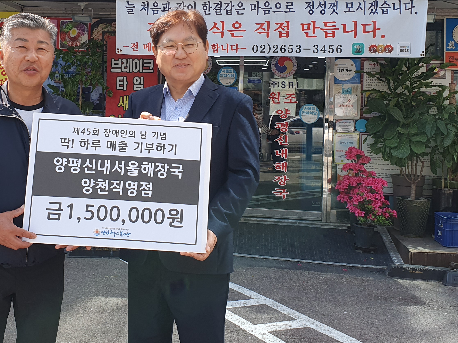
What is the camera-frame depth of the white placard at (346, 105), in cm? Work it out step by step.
Opposite edges: (334, 106), (358, 106)
Real size parallel to the image plane ≈ 28.0 cm
Apparent size = 358 - 334 = 24 px
Focal length ≈ 620 px
Depth = focal length * real size / apparent size = 620 * 28.0 / 24 = 723.3 cm
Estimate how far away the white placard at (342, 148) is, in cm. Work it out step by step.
Opposite edges: (343, 133), (343, 163)
Real size parallel to the image plane ≈ 35.2 cm
Apparent size = 163 - 133 = 30 px
Depth = focal length * real size / apparent size = 620 * 35.2 / 30 = 727.5 cm
